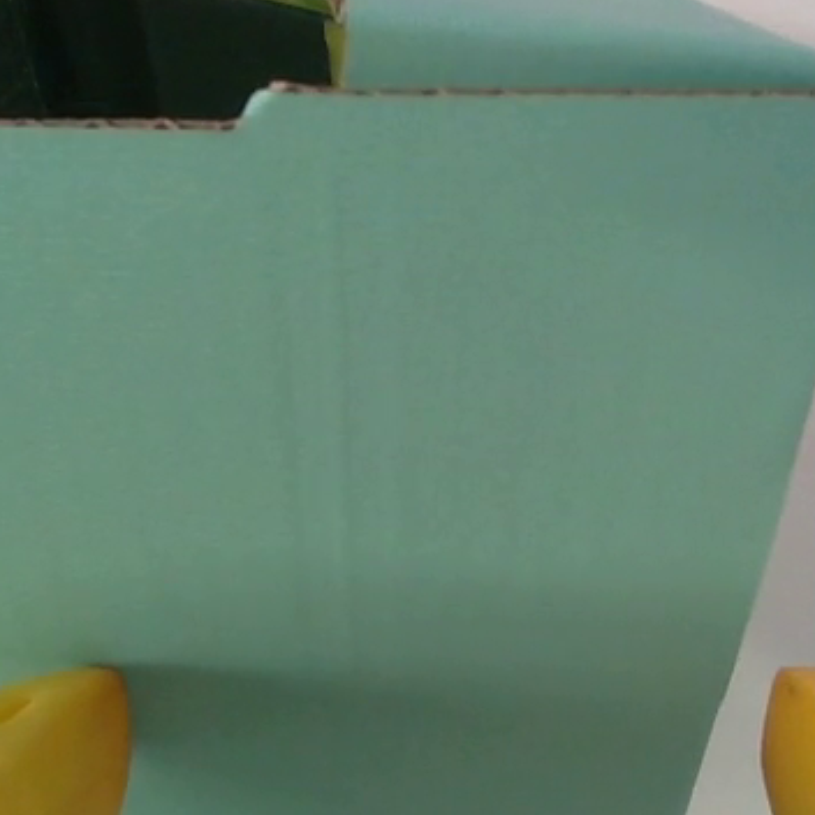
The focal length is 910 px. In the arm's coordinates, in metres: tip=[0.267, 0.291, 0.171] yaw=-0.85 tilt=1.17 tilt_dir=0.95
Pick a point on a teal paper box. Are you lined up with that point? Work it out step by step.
Teal paper box: pixel (362, 413)
Where the gripper would land if lowered vertically: (465, 709)
Gap right in the image ~ 0.008 m (as if seen from straight overhead; perspective puts the point's pixel left of the landing spot)
Gap up in the image ~ 0.015 m
Image right, in the arm's axes = (cos(yaw), sin(yaw)) = (cos(-0.85), sin(-0.85)) = (0.660, -0.751)
Image up, in the arm's axes = (-sin(yaw), cos(yaw)) = (0.751, 0.660)
Move = gap right * image right + gap up * image up = 0.008 * (0.660, -0.751) + 0.015 * (0.751, 0.660) = (0.017, 0.004) m
Target = tip + move = (0.267, 0.291) + (0.017, 0.004) = (0.284, 0.295) m
Length of the move = sqrt(0.017**2 + 0.004**2) = 0.017 m
Lined up (within 0.02 m)? 0.017 < 0.02, so yes
